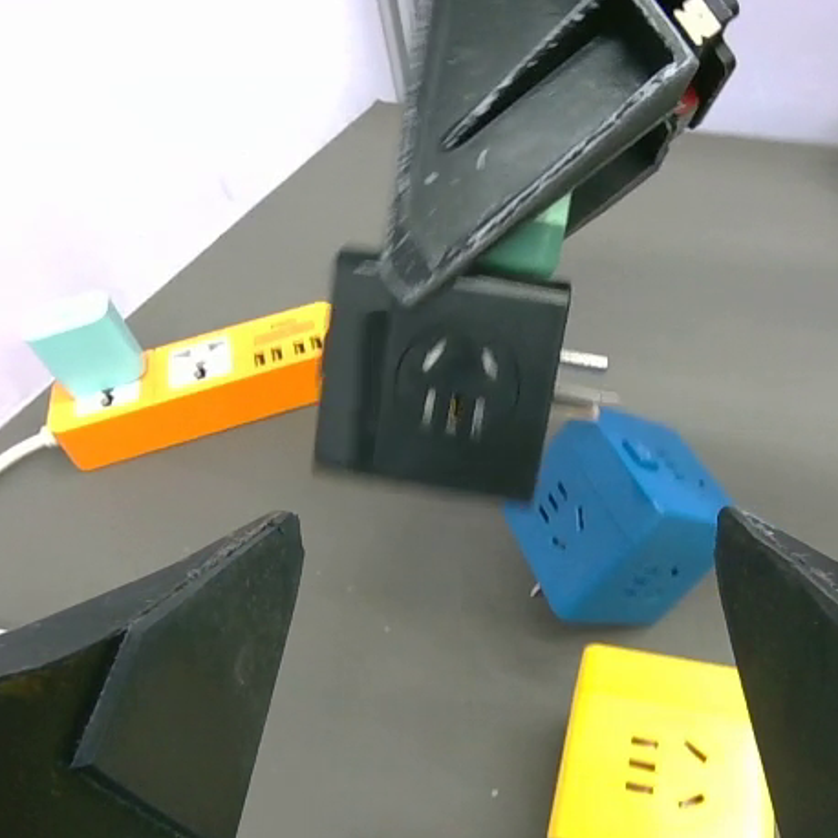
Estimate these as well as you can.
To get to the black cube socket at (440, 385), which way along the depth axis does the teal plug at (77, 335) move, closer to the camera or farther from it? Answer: closer
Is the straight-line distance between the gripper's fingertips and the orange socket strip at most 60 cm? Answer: yes
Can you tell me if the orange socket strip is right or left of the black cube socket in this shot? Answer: left
